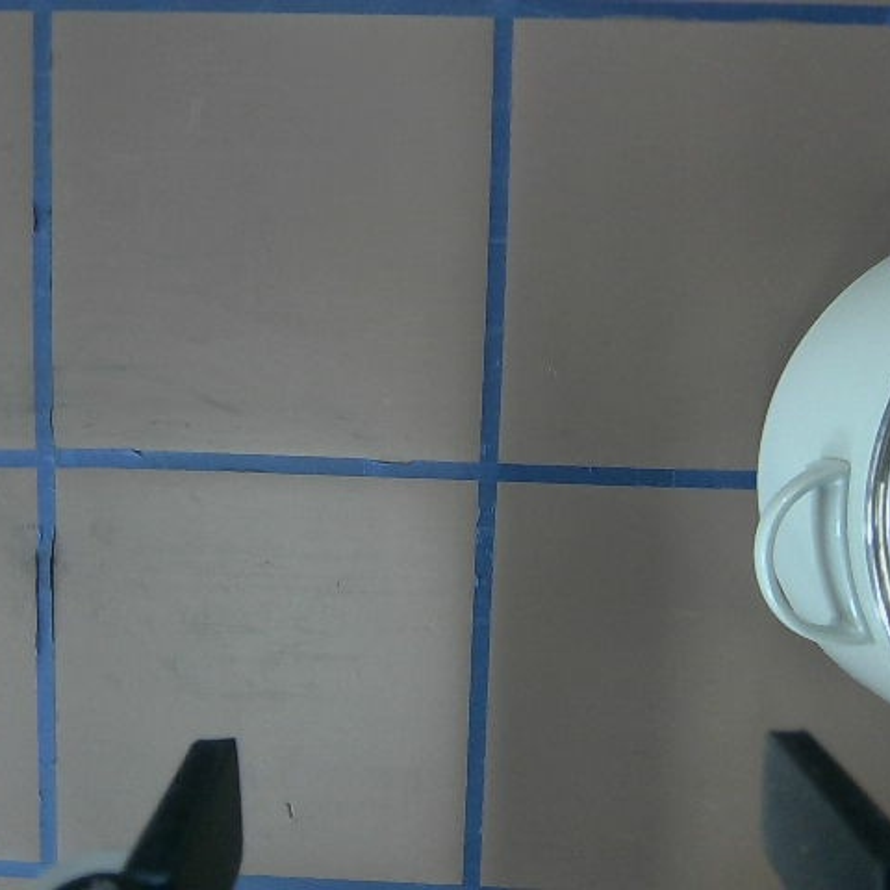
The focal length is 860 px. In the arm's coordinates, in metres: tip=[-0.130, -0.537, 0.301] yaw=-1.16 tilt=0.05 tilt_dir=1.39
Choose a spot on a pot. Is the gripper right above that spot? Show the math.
Pot: at (887, 471)
Spot straight below the gripper: (476, 513)
Gap right in the image: about 0.149 m
Gap up in the image: about 0.036 m
Image right, in the arm's axes = (cos(yaw), sin(yaw)) = (cos(-1.16), sin(-1.16)) = (0.399, -0.917)
Image up, in the arm's axes = (-sin(yaw), cos(yaw)) = (0.917, 0.399)
Move = gap right * image right + gap up * image up = 0.149 * (0.399, -0.917) + 0.036 * (0.917, 0.399) = (0.092, -0.122) m
Goal = tip + move = (-0.130, -0.537) + (0.092, -0.122) = (-0.038, -0.659) m
Distance to move = sqrt(0.092^2 + (-0.122)^2) = 0.153 m
Lined up (within 0.02 m)? 0.153 >= 0.02, so no
